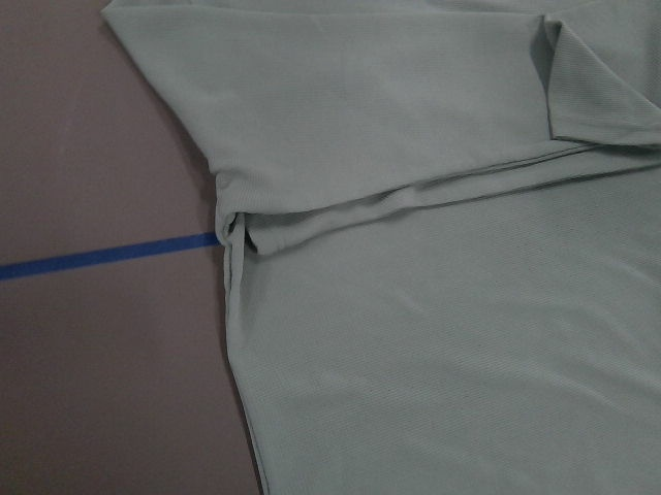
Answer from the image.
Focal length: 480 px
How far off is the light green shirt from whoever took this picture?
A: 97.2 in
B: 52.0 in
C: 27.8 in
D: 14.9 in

D

